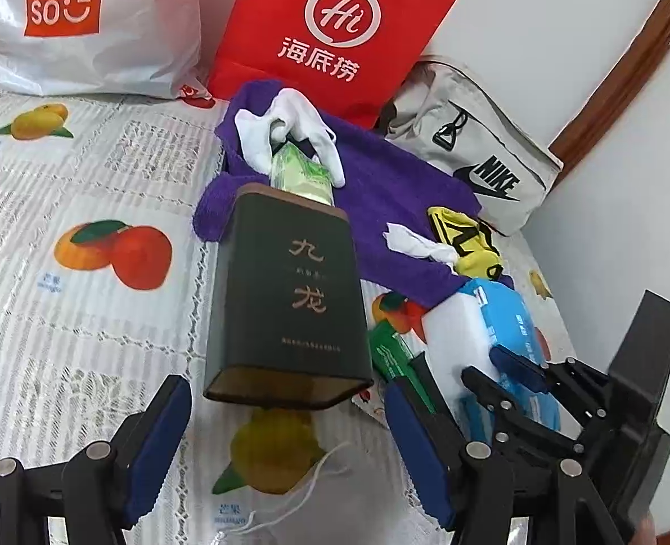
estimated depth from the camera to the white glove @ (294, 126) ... 0.308 metres.
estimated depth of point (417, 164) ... 0.449 metres.
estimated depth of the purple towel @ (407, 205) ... 0.414 metres.
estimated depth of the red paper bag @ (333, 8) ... 0.300 metres.
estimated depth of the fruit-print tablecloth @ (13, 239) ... 0.155 metres.
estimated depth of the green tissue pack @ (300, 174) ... 0.269 metres.
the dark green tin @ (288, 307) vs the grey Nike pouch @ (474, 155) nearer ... The dark green tin.
